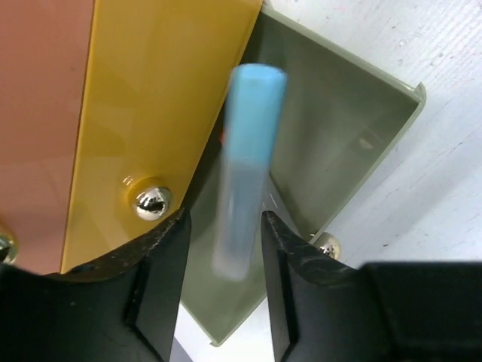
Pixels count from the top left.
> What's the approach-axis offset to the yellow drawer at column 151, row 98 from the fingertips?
Approximately 2.7 cm
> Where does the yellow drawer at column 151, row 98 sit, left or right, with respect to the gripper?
Left
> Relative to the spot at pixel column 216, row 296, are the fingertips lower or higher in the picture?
Higher
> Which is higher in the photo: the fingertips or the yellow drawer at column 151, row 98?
The yellow drawer at column 151, row 98
